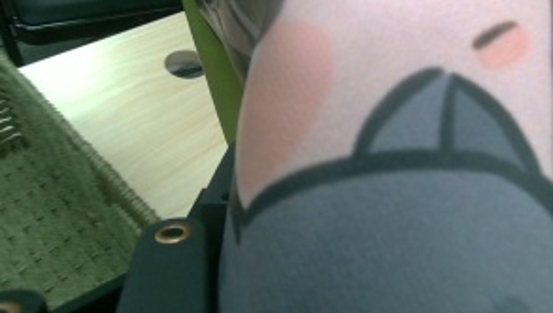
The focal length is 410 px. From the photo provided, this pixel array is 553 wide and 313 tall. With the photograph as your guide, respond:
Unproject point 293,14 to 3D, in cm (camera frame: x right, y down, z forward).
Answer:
(0.3, -2.2, 6.1)

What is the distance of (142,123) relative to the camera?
1.337 feet

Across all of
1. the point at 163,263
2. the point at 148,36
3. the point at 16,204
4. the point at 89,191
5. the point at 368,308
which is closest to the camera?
the point at 368,308

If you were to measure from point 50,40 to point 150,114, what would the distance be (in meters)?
0.541

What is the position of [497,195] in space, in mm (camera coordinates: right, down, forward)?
(28, 5, 50)

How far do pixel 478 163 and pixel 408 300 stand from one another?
0.019 meters

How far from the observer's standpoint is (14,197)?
0.337 meters

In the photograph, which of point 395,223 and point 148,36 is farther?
point 148,36

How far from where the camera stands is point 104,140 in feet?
1.273

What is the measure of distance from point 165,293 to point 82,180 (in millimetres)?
253

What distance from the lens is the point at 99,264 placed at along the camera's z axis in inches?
12.48

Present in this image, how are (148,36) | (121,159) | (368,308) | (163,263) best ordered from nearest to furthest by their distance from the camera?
(368,308), (163,263), (121,159), (148,36)

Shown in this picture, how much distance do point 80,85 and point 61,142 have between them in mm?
169

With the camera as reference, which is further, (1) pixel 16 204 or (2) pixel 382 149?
(1) pixel 16 204

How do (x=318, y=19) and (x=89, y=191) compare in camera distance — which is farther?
(x=89, y=191)

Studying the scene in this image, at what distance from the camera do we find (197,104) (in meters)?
0.436

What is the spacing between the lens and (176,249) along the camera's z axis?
0.079 m

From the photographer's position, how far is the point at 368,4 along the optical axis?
5.7 centimetres

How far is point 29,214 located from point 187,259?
12.20 inches

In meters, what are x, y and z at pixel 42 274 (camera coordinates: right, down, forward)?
(-0.166, 0.084, 0.307)

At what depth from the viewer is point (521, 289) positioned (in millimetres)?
48

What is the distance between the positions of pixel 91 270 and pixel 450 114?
0.318 metres

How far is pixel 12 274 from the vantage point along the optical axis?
30.4 cm
